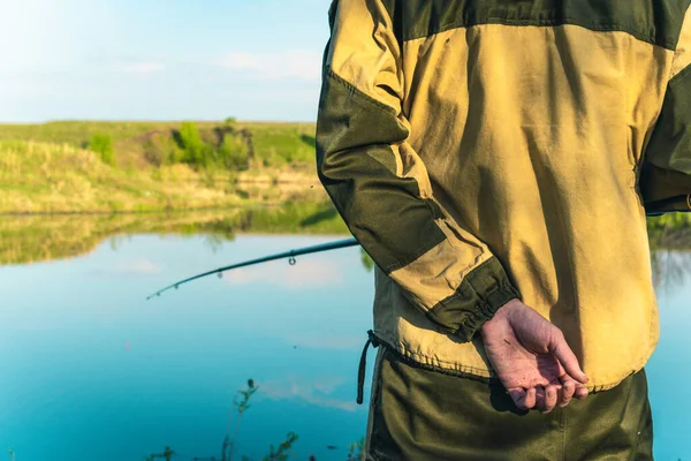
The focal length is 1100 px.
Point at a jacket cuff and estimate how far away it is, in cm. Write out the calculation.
Pixel: (475, 300)
Edge pixels: (442, 329), (506, 273)
Span in the image = sqrt((506 - 442)^2 + (329 - 273)^2) = 85 px
Real span: about 11.5 cm
Depth = focal length * real span / span in the image = 1100 * 11.5 / 85 = 148.8 cm
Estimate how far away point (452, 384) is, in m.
1.546
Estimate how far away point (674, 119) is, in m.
1.519
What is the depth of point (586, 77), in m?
1.481
